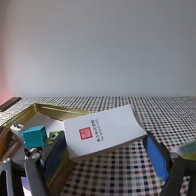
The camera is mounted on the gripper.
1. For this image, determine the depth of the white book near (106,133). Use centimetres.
9.9 cm, roughly.
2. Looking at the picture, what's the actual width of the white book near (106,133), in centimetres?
4.2 cm or so.
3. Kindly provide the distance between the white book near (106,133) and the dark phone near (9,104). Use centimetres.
That's roughly 55.1 cm.
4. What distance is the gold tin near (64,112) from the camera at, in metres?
Approximately 0.284 m.
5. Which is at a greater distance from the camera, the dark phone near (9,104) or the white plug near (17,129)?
The dark phone is the more distant one.
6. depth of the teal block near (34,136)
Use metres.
Maybe 0.168 m.
